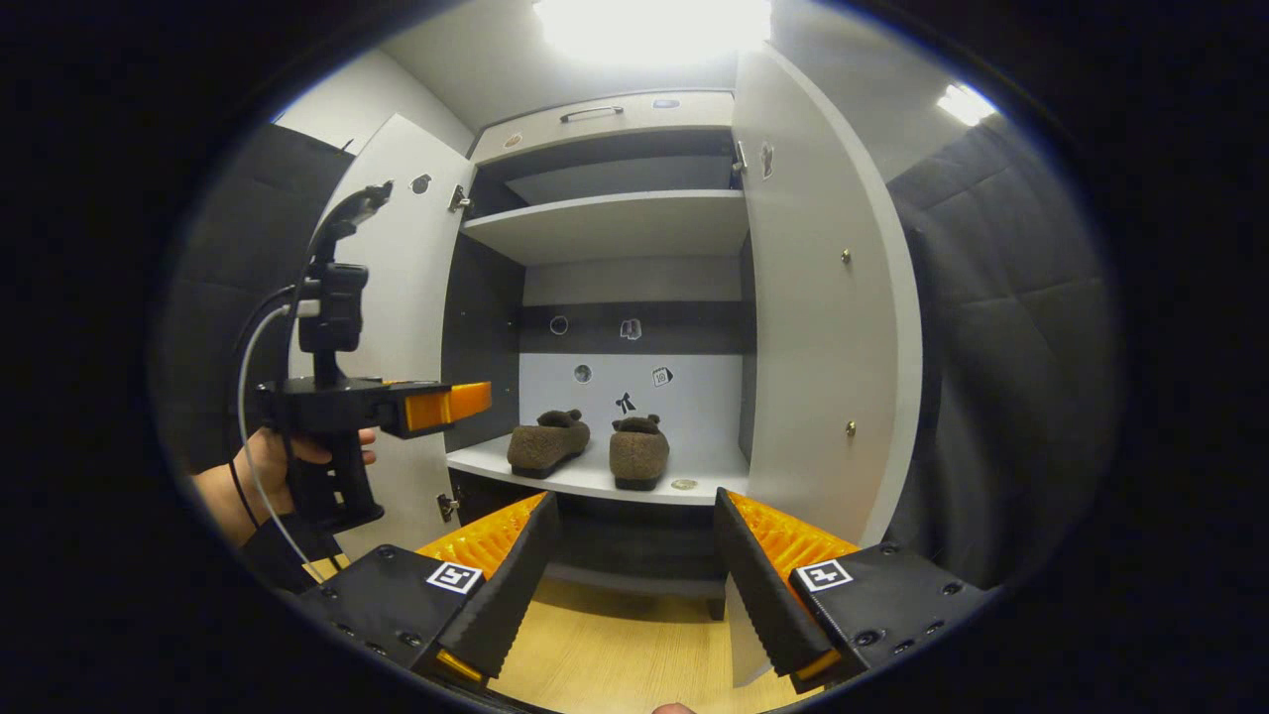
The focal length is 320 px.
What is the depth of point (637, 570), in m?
0.41
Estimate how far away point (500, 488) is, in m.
0.57
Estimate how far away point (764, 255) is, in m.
0.31
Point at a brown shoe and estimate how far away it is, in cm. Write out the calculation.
Position in the image: (636, 444)
Edge pixels: (610, 450), (668, 453)
Size in the image = √((668 - 610)² + (453 - 450)²) = 58 px
True size ≈ 7.9 cm
Depth = focal length · true size / size in the image = 320 · 7.9 / 58 = 43.6 cm
